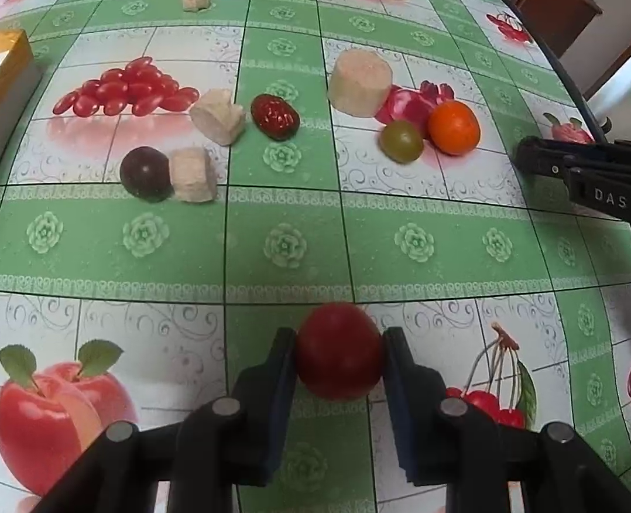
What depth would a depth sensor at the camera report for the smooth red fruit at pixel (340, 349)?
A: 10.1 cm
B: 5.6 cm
A
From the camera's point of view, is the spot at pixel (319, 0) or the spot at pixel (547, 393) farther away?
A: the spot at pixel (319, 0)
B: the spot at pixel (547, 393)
A
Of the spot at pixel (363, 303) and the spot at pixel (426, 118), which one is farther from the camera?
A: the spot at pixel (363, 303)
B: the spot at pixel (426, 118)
B
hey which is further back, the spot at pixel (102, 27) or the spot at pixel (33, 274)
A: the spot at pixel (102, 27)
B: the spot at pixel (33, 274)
A
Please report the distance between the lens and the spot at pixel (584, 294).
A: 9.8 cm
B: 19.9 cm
B
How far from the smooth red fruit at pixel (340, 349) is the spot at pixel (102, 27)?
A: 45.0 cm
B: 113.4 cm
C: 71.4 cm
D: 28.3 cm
D
